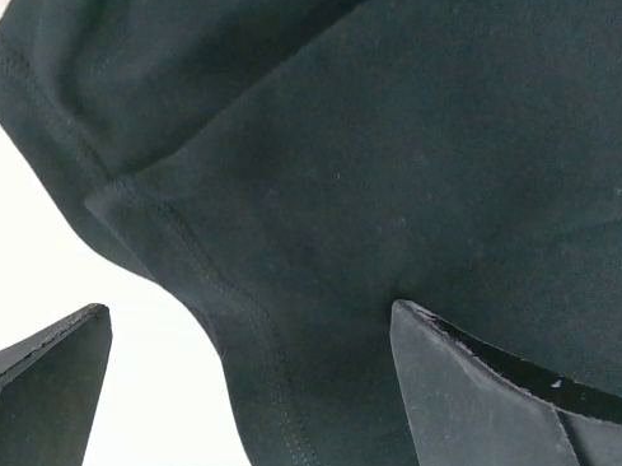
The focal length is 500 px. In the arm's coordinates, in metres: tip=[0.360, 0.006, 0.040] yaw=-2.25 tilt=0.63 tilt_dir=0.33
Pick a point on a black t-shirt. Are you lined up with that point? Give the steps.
Black t-shirt: at (308, 135)
Spot straight below the gripper: (285, 276)
Gap right in the image ≈ 0.006 m
Gap up in the image ≈ 0.048 m
Image right, in the arm's axes = (cos(yaw), sin(yaw)) = (cos(-2.25), sin(-2.25)) = (-0.628, -0.778)
Image up, in the arm's axes = (-sin(yaw), cos(yaw)) = (0.778, -0.628)
Move = gap right · image right + gap up · image up = 0.006 · (-0.628, -0.778) + 0.048 · (0.778, -0.628) = (0.034, -0.035) m
New position = tip + move = (0.360, 0.006) + (0.034, -0.035) = (0.394, -0.029) m
Length of the move = √(0.034² + (-0.035)²) = 0.049 m
Lined up (within 0.02 m)? 0.049 ≥ 0.02, so no
